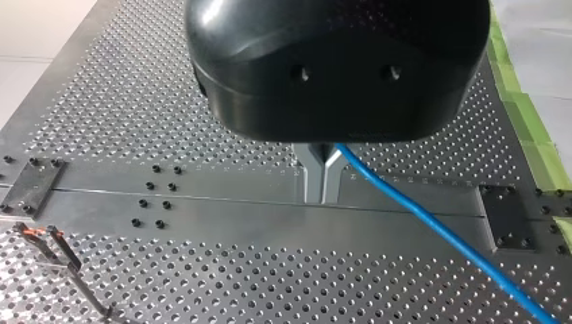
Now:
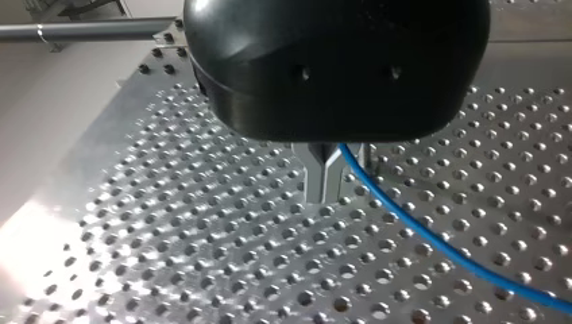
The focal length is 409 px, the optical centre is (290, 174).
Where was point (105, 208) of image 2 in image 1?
out of view
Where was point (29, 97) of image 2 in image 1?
out of view
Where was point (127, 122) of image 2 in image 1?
out of view
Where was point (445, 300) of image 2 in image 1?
out of view
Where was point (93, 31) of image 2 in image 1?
out of view
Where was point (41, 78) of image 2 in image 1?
out of view
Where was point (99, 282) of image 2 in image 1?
out of view
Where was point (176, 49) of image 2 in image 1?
out of view
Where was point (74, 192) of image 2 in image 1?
out of view
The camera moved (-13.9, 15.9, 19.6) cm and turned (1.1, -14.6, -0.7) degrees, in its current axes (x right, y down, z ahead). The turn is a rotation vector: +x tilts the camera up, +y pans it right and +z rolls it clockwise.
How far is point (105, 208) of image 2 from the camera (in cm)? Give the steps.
Match in image 1: out of view, so can't triangulate
Depth ≈ 30.0 cm
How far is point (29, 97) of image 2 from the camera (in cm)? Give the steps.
Match in image 1: out of view, so can't triangulate
Depth ≈ 182.0 cm
